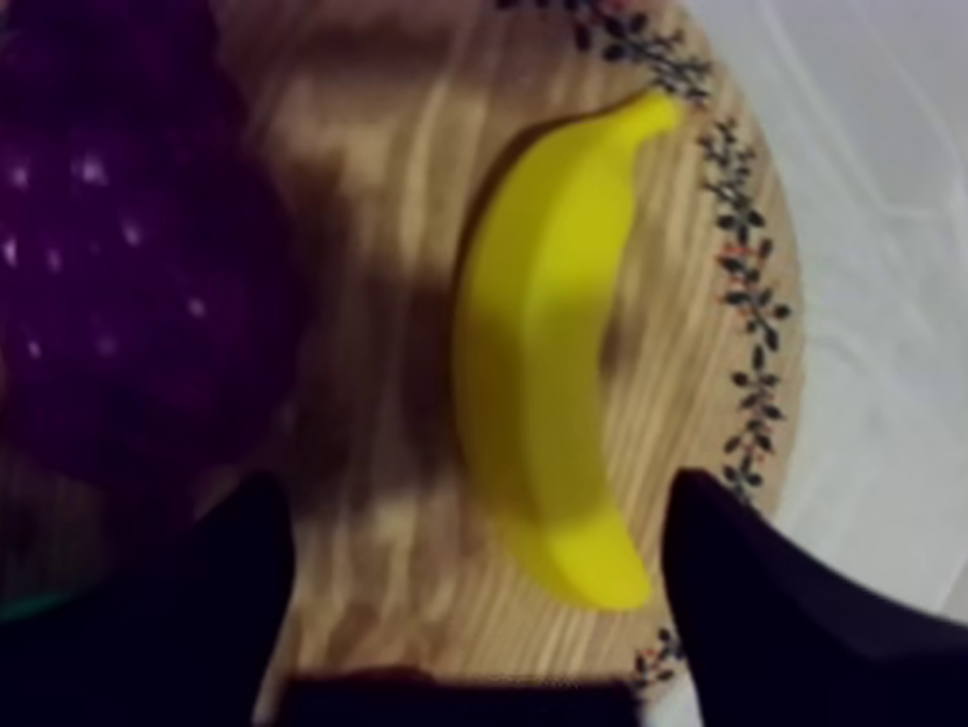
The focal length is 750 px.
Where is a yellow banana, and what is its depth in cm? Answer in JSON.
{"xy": [543, 348], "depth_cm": 16.6}
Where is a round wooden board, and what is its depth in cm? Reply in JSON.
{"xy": [368, 116], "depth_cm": 16.6}
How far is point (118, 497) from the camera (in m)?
0.160
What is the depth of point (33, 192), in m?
0.101
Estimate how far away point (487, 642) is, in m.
0.221
